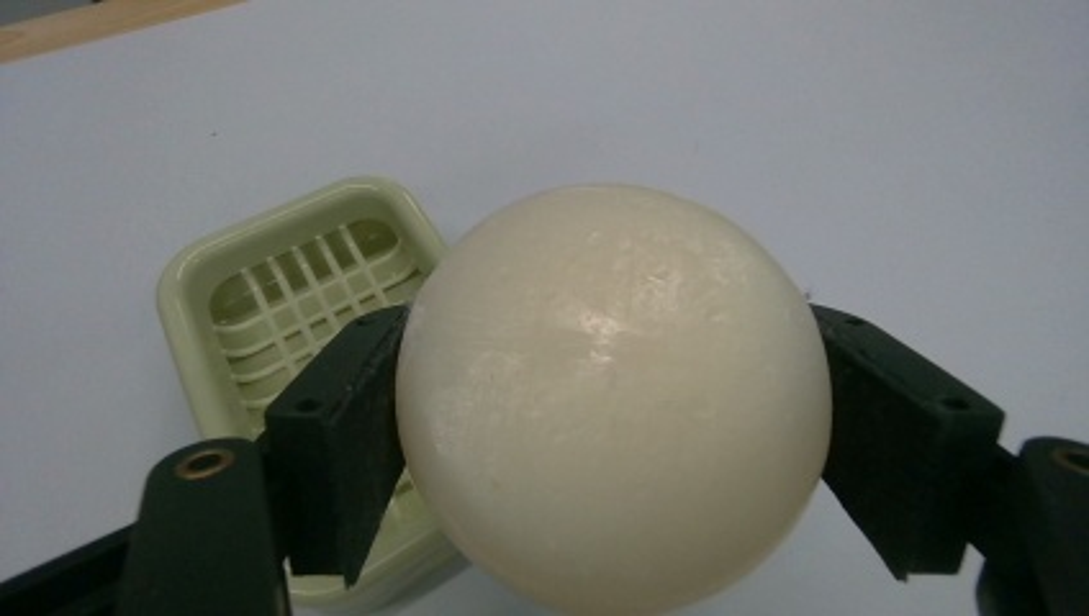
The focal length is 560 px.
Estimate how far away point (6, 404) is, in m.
0.182
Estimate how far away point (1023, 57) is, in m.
0.293
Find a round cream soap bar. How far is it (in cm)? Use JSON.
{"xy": [615, 393], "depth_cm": 6.6}
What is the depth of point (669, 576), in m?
0.064
